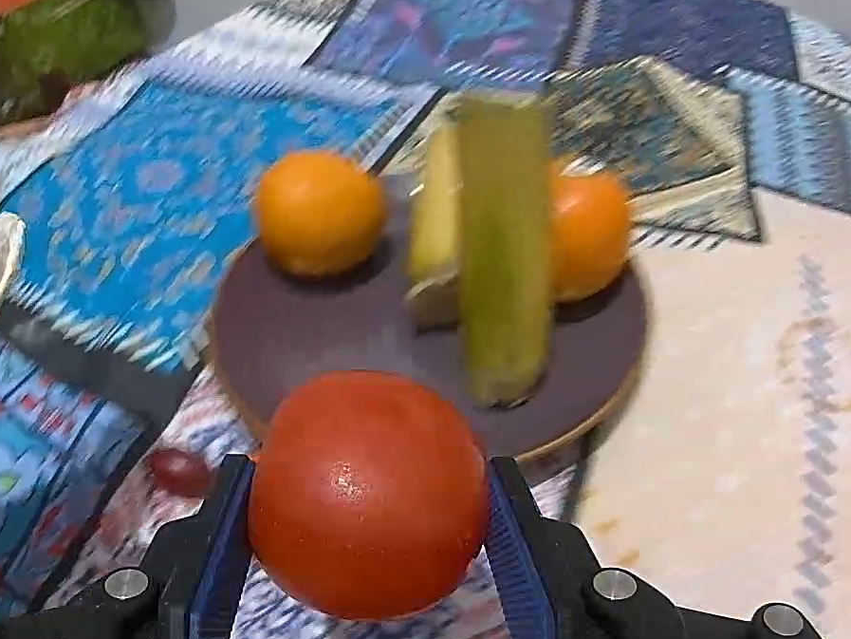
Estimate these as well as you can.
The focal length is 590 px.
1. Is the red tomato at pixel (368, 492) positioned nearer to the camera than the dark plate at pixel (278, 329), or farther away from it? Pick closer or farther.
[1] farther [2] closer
2
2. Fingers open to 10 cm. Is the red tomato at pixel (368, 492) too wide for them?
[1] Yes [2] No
2
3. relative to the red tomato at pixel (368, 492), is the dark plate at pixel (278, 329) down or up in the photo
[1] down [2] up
2
